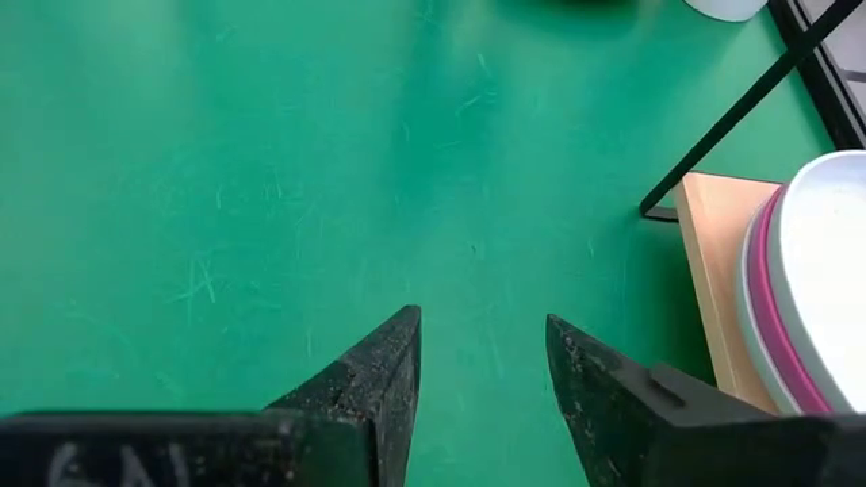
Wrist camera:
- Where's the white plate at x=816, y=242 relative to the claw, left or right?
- Right, no doubt.
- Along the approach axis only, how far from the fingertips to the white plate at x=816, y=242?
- That'd be 0.095 metres.
